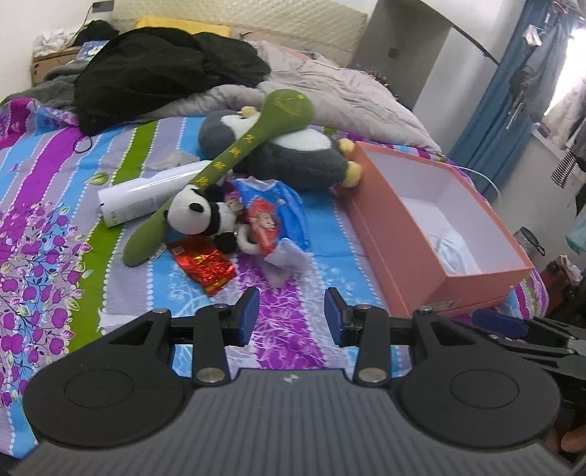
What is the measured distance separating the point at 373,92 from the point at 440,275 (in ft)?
3.962

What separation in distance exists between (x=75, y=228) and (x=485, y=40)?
2.653m

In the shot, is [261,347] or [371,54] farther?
[371,54]

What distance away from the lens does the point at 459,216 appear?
59.9cm

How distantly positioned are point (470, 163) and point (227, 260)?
259.1 centimetres

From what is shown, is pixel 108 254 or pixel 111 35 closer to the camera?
pixel 108 254

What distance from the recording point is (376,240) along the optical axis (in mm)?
441

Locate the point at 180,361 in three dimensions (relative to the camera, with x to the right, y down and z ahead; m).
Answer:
(-0.119, 0.140, 0.252)

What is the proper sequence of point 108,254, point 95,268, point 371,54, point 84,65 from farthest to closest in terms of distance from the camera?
1. point 371,54
2. point 84,65
3. point 108,254
4. point 95,268

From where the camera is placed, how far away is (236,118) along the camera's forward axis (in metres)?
0.487

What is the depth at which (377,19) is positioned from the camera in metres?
1.622

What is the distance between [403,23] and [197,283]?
8.041 feet

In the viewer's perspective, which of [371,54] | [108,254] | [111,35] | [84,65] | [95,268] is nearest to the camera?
[95,268]

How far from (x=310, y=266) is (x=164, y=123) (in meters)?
0.471

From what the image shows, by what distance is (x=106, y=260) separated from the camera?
30.6 cm

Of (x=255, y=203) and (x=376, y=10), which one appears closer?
(x=255, y=203)

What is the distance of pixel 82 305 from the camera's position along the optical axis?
0.807ft

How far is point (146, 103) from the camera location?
1.746 ft

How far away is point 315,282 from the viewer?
0.391 m

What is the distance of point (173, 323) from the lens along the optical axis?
0.089 metres

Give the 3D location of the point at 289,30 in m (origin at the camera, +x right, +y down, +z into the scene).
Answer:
(-0.016, -1.429, 1.580)

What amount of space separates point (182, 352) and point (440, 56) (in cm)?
226.3

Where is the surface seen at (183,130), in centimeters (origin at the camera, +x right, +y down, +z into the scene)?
(-25.1, -23.2, 57.2)
